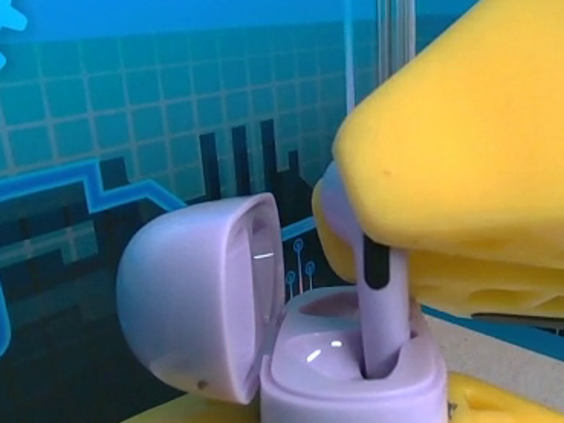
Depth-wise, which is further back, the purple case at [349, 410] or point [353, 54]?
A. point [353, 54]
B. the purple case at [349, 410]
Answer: A
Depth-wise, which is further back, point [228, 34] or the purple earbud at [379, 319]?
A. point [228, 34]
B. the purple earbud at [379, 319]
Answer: A
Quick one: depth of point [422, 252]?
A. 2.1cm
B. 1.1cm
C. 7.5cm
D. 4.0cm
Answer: C
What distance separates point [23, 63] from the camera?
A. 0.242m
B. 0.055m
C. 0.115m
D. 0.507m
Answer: D
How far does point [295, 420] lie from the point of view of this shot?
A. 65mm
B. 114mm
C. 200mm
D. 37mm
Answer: A
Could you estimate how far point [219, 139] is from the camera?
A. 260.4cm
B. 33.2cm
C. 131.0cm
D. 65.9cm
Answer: D
